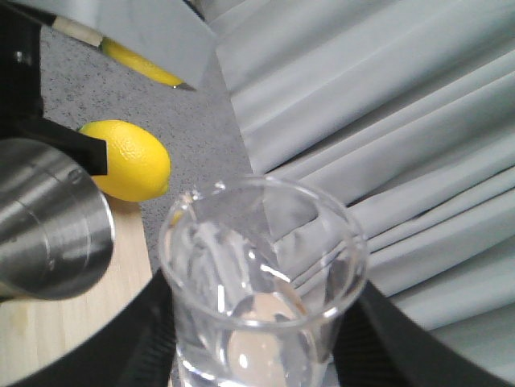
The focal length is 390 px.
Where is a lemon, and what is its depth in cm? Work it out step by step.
Pixel: (138, 159)
Endpoints: (118, 120), (140, 200)
Span in the image = √((140 − 118)² + (200 − 120)²) = 83 px
True span ≈ 7.3 cm
Depth = focal length × true span / span in the image = 390 × 7.3 / 83 = 34.3 cm
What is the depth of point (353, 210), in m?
0.647
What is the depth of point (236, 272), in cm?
12.3
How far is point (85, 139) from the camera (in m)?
0.185
